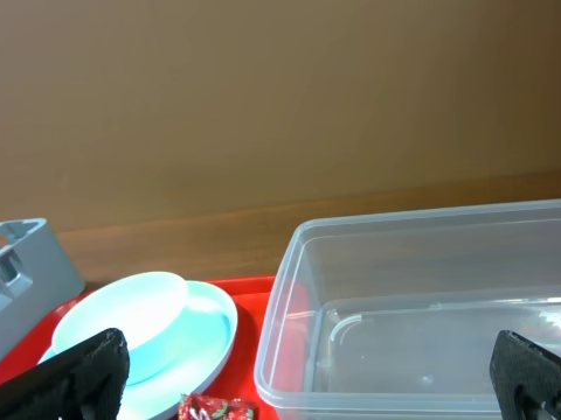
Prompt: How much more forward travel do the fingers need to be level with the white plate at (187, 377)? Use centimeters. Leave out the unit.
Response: 16.1

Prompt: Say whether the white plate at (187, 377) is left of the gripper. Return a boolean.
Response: true

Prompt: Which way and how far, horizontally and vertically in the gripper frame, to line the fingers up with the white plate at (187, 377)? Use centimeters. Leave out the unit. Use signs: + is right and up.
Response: [-10.5, -19.4]

